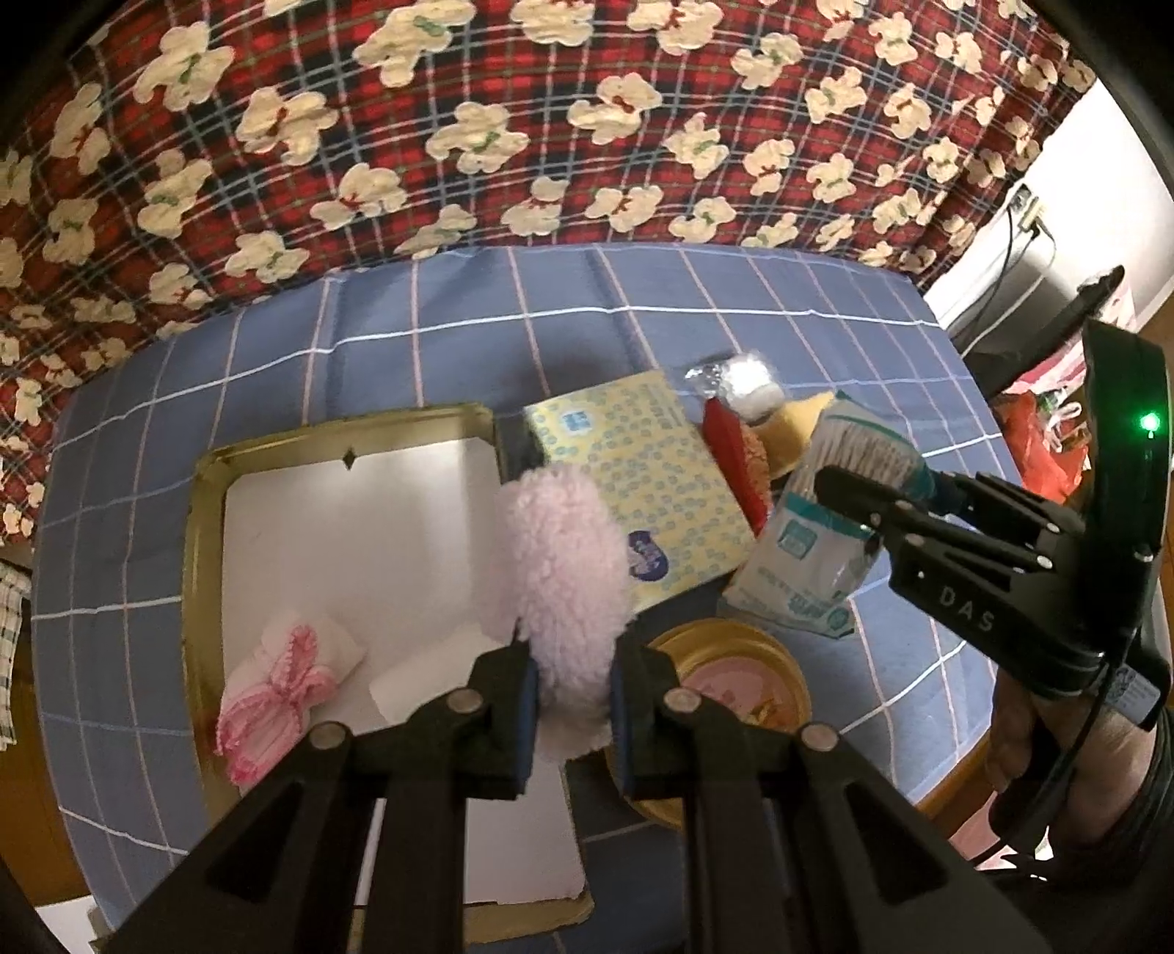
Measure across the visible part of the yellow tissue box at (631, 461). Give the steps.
Physical size ≈ 12.4 cm
Endpoints: (591, 387), (698, 584)
Apparent size = sqrt((698 - 591)^2 + (584 - 387)^2) = 224 px
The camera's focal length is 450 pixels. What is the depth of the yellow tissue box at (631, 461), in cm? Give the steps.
Depth = focal length * physical size / apparent size = 450 * 12.4 / 224 = 24.9 cm
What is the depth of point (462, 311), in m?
0.333
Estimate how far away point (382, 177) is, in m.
0.251
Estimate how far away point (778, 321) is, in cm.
38.9
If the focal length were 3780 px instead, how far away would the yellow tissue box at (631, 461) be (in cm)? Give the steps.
Depth = focal length * physical size / apparent size = 3780 * 12.4 / 224 = 209.2 cm
